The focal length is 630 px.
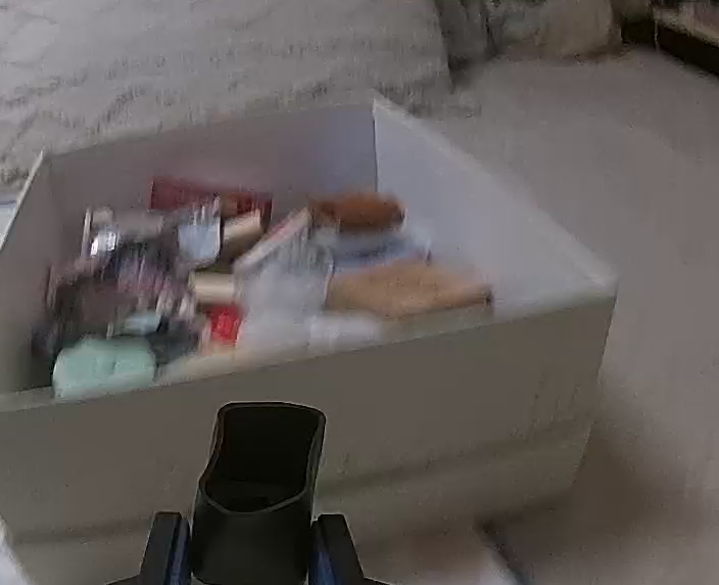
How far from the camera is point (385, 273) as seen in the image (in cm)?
35.3

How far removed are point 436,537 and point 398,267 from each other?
159 mm

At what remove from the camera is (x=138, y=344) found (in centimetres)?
28.8

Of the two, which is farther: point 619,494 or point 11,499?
point 619,494

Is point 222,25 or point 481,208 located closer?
point 481,208

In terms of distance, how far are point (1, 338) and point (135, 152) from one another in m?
0.225

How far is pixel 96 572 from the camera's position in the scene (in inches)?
8.81

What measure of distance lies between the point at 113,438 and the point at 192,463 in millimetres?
30

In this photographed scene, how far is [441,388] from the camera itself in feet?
0.747

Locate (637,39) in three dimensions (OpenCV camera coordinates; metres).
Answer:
(0.587, -0.527, 1.140)

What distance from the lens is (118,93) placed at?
0.724m

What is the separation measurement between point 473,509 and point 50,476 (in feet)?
0.594

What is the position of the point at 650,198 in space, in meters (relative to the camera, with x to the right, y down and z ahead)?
(0.293, -0.099, 0.582)

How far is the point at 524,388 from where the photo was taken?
0.241m

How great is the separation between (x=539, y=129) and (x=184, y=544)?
2.436ft

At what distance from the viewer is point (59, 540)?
21.2cm

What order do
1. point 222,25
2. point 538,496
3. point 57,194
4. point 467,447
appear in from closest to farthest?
point 467,447, point 538,496, point 57,194, point 222,25

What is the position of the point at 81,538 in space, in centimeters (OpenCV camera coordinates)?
(-10.7, 9.5, 21.4)

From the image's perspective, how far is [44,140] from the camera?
2.318 ft

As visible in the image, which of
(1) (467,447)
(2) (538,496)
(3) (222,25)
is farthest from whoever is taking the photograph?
(3) (222,25)

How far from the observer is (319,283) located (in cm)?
30.3

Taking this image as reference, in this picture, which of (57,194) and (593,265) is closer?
(593,265)

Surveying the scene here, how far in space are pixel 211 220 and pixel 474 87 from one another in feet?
1.984
